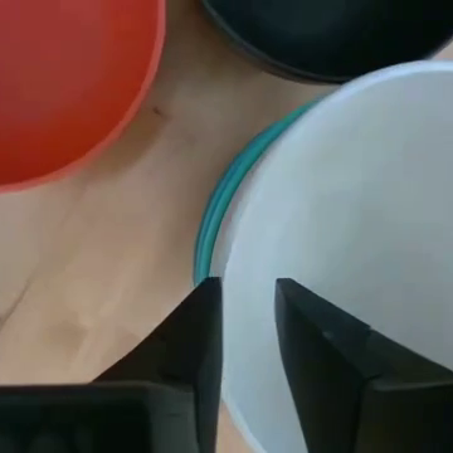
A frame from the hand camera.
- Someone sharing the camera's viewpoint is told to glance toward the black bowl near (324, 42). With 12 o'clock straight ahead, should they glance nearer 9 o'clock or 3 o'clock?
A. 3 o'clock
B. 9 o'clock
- A
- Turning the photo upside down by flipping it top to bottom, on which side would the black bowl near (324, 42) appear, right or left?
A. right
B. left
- A
